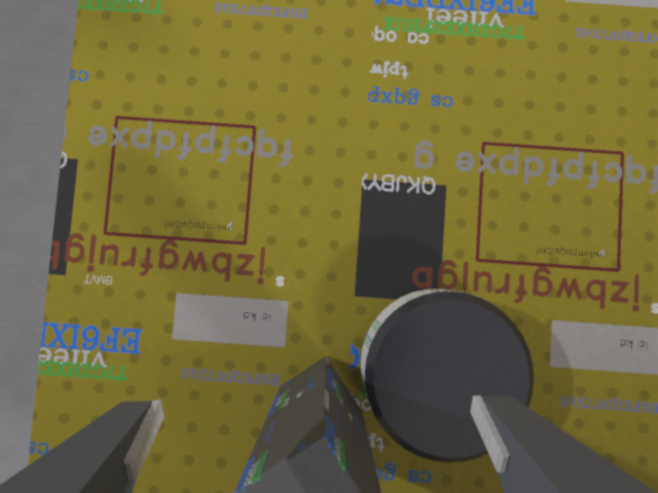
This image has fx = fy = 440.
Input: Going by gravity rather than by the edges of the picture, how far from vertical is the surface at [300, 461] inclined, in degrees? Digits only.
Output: 90
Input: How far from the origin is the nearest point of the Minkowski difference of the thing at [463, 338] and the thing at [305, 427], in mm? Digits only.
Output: 7
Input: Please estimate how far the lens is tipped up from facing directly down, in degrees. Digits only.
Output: 3
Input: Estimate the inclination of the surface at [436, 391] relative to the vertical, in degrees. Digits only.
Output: 90
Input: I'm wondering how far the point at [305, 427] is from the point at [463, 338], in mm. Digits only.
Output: 104
